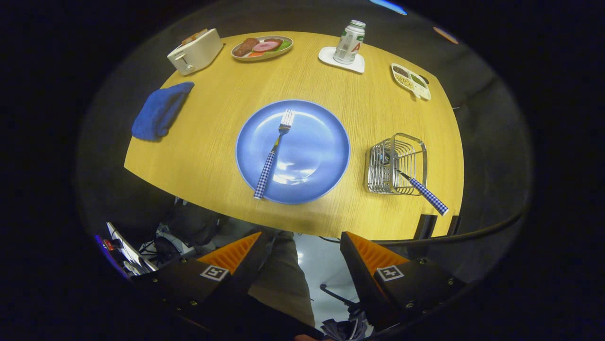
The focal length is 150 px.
<question>Taking depth into account, what's the distance between the wooden desk at [212, 156] and the round blue plate at [311, 156]?
1) 209 millimetres
2) 297 millimetres</question>
<answer>1</answer>
<question>Distance of the spoon at [422, 187] from the lens?
1) 756 millimetres
2) 384 millimetres
3) 99 millimetres
4) 195 millimetres</question>
<answer>4</answer>
<question>What's the z-distance of the small divided tray at [410, 81] from the camera?
1) 125 millimetres
2) 198 millimetres
3) 314 millimetres</question>
<answer>3</answer>
<question>Checking: how far is the fork at [273, 154] from my camera right now?
1) 574 millimetres
2) 269 millimetres</question>
<answer>2</answer>
<question>Range to the white coaster at [357, 66]?
1) 322 millimetres
2) 457 millimetres
3) 160 millimetres
4) 227 millimetres</question>
<answer>1</answer>
<question>What is the distance between the camera and the wooden desk at [212, 156]?
1) 860 millimetres
2) 495 millimetres
3) 285 millimetres
4) 164 millimetres</question>
<answer>3</answer>
